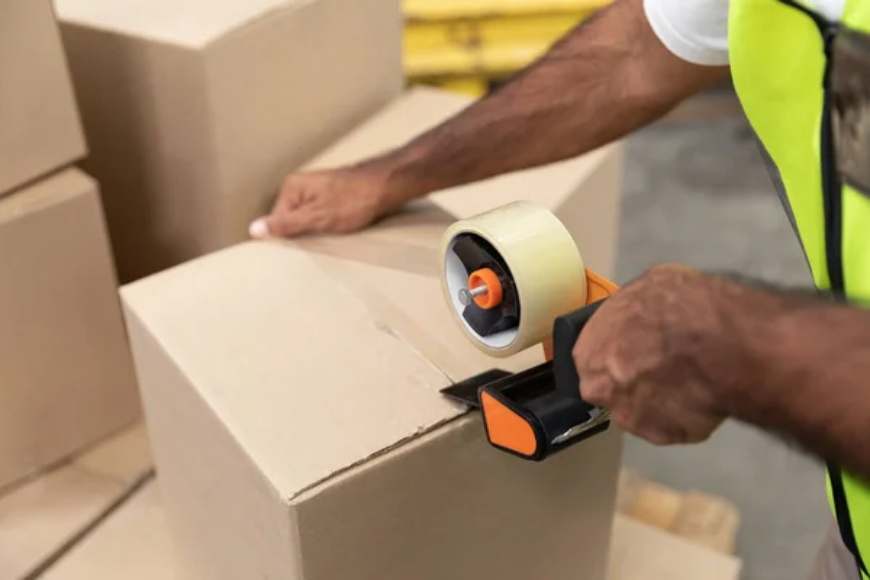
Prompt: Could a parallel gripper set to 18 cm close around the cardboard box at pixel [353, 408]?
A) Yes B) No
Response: B

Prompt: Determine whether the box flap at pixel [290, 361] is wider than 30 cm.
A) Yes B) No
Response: B

